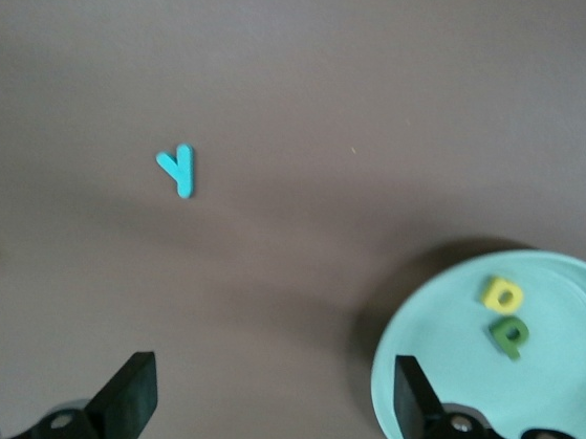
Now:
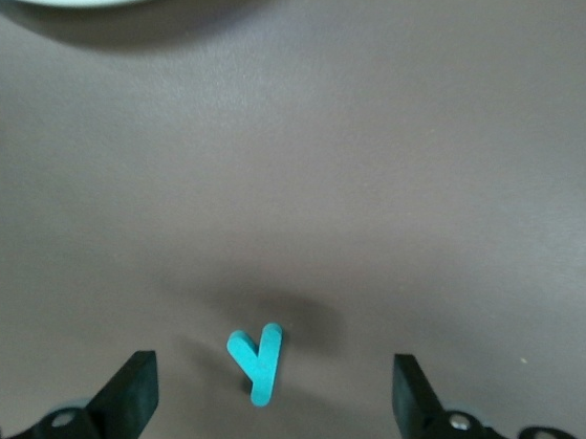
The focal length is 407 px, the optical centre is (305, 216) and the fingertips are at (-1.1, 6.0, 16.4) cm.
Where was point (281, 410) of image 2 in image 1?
[202, 201]
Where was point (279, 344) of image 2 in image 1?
[190, 156]
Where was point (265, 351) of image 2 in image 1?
[181, 161]
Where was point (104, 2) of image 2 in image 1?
out of view
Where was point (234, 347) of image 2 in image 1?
[161, 160]
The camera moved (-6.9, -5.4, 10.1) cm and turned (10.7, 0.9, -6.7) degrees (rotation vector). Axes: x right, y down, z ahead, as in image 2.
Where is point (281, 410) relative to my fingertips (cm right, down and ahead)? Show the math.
Same point in image 1: (202, 201)
Lens distortion: small
With the camera's turn undone = (202, 201) rotated by (-10.7, -0.9, 6.7) degrees = (192, 265)
Parallax in y = 265 - 410 = -145 px
Pixels from centre = 265 - 216 = 49 px
Depth = (focal length * move down - pixels from centre * move ahead) / parallax = (407 * (-5.4) - 49 * 10.1) / (-145) = (-2197.8 - 494.9) / (-145) = -2692.7 / (-145) = 18.6 cm
Right of the camera = (x - centre x) * depth / focal length = (281 - 305) * 18.6 / 407 = -1.1 cm
Down from the camera = (y - centre y) * depth / focal length = (410 - 216) * 18.6 / 407 = 8.9 cm
From the fingertips = (right, down, depth) - fingertips = (-1.1, 8.9, 18.6) - (-1.1, 6.0, 16.4) = (0.0, 2.9, 2.2) cm
Is that point where the fingertips would close? no
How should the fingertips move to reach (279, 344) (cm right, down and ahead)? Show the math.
Same point in image 1: (190, 156)
Lens distortion: small
With the camera's turn undone = (190, 156) rotated by (-10.7, -0.9, 6.7) degrees = (188, 219)
Parallax in y = 219 - 344 = -125 px
Pixels from centre = 219 - 216 = 3 px
Depth = (focal length * move down - pixels from centre * move ahead) / parallax = (407 * (-5.4) - 3 * 10.1) / (-125) = (-2197.8 - 30.3) / (-125) = -2228.1 / (-125) = 17.8 cm
Right of the camera = (x - centre x) * depth / focal length = (279 - 305) * 17.8 / 407 = -1.1 cm
Down from the camera = (y - centre y) * depth / focal length = (344 - 216) * 17.8 / 407 = 5.6 cm
From the fingertips = (right, down, depth) - fingertips = (-1.1, 5.6, 17.8) - (-1.1, 6.0, 16.4) = (0.0, -0.4, 1.4) cm
Is that point where the fingertips would close? maybe
